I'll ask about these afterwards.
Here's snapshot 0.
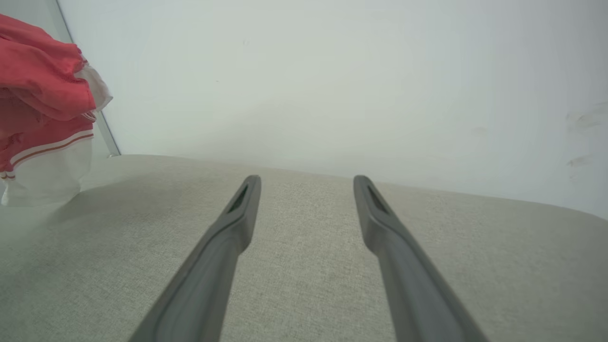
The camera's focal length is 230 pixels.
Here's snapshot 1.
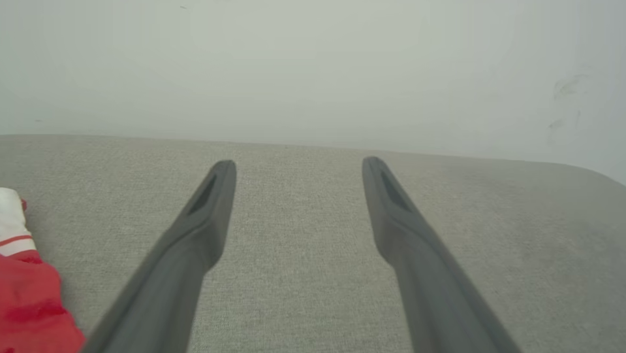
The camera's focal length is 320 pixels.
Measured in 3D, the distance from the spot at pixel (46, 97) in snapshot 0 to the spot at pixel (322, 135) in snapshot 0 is 49.9 centimetres.
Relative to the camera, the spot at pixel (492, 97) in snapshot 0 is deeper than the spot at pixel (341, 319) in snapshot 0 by 25.1 centimetres.
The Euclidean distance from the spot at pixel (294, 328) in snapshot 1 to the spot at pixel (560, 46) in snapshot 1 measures 78.4 centimetres.
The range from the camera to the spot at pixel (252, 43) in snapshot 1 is 55.0 centimetres.
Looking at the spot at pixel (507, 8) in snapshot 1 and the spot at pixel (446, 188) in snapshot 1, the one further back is the spot at pixel (507, 8) in snapshot 1.
